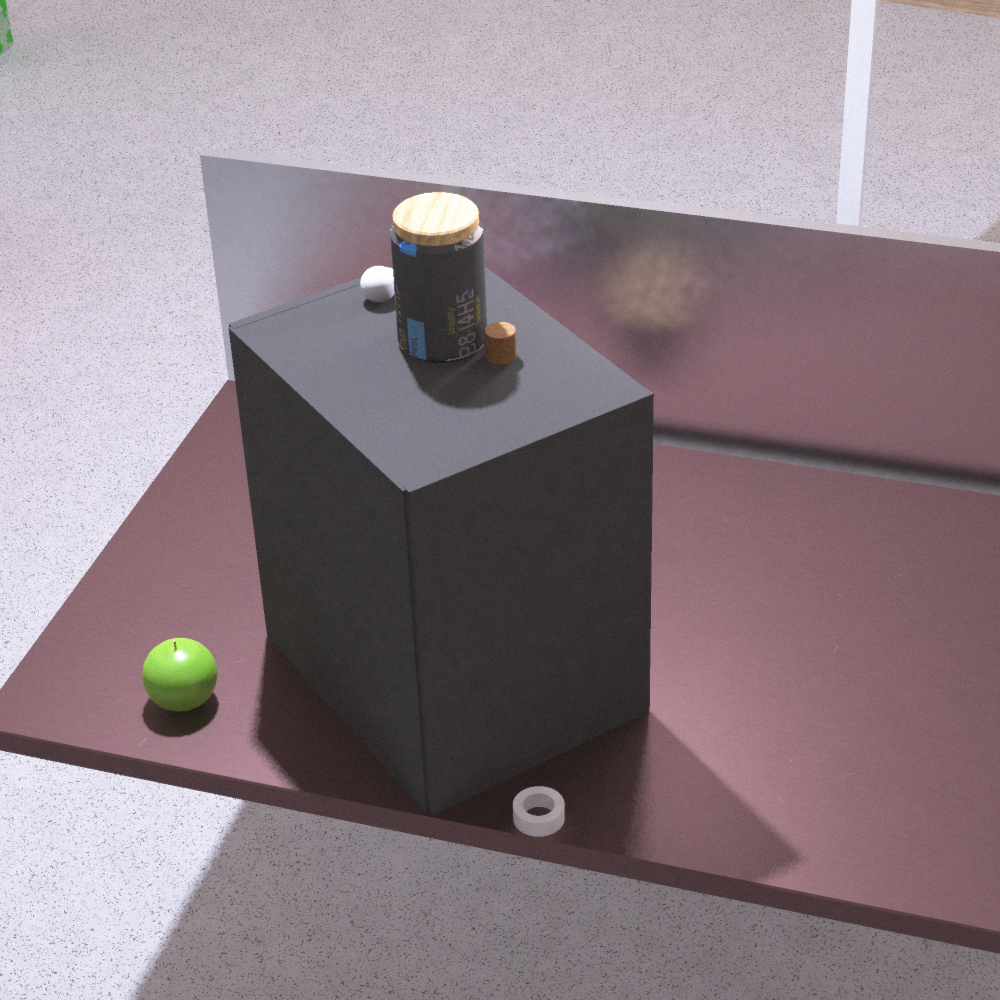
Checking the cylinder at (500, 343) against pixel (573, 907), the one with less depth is the cylinder at (500, 343).
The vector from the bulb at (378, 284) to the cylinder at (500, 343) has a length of seventeen centimetres.
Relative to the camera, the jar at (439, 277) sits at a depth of two hundred four centimetres.
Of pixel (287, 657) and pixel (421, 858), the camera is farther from pixel (421, 858).
